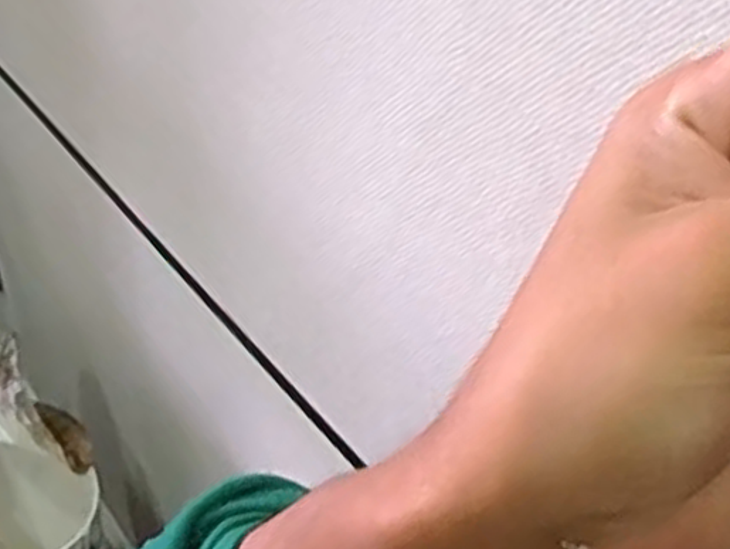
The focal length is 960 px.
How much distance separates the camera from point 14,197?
3.405 ft

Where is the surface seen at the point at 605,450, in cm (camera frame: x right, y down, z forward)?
(4.2, 3.0, 17.2)

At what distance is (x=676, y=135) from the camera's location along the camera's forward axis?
0.186 m

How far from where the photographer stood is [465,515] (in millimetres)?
190

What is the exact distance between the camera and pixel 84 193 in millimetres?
1057

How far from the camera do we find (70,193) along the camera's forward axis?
1052 mm

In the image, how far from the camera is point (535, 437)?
0.588ft

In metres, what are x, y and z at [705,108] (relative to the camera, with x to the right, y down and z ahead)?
(0.065, -0.032, 0.185)

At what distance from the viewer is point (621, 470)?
17.2cm

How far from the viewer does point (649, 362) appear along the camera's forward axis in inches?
6.57

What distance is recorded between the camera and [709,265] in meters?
0.164

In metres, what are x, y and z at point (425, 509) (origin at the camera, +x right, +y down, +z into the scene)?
(0.012, 0.047, 0.195)
